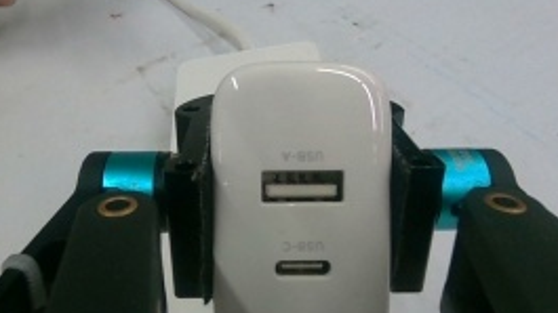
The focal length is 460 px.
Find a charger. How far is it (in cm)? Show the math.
Position in the image: (300, 221)
Endpoints: (215, 214), (388, 214)
Size in pixels = 388 - 215 = 173 px
Actual size ≈ 3.2 cm
Depth = focal length · actual size / size in pixels = 460 · 3.2 / 173 = 8.5 cm
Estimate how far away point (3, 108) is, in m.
0.33
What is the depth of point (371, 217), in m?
0.08
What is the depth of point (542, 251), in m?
0.06
